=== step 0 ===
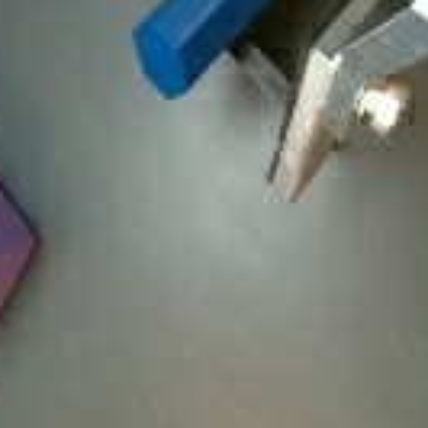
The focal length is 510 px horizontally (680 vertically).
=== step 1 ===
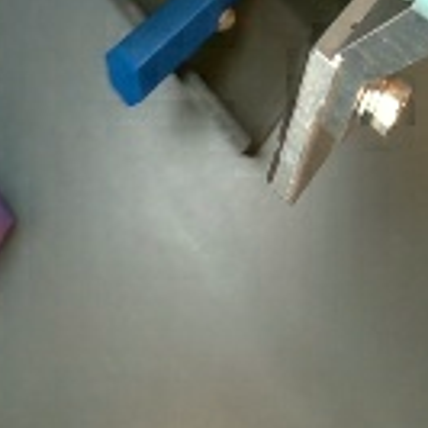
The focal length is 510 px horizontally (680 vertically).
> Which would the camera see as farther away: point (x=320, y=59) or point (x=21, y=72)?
point (x=21, y=72)
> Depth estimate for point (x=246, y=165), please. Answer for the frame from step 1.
0.280 meters
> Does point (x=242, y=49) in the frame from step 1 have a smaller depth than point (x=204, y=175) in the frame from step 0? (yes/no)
no
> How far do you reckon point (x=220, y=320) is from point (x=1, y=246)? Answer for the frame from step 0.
0.105 meters
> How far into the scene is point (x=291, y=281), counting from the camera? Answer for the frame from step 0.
0.227 meters
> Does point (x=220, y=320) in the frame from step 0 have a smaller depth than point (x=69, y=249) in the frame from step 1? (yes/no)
yes
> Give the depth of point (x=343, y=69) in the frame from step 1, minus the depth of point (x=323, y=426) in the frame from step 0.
-0.122 meters
